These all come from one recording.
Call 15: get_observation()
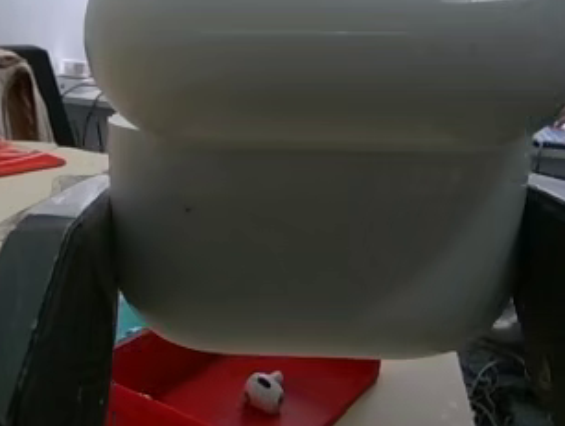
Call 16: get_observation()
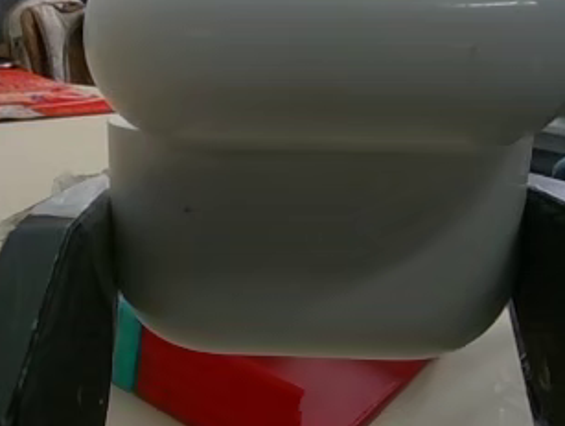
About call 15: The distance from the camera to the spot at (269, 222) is 0.088 meters.
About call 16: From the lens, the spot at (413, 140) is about 0.079 meters away.
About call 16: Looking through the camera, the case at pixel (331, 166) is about 0.083 meters away.
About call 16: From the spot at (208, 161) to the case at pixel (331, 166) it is 0.014 meters.
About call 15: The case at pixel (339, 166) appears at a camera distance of 0.085 meters.
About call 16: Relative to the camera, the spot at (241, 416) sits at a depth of 0.264 meters.
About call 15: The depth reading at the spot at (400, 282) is 0.090 meters.
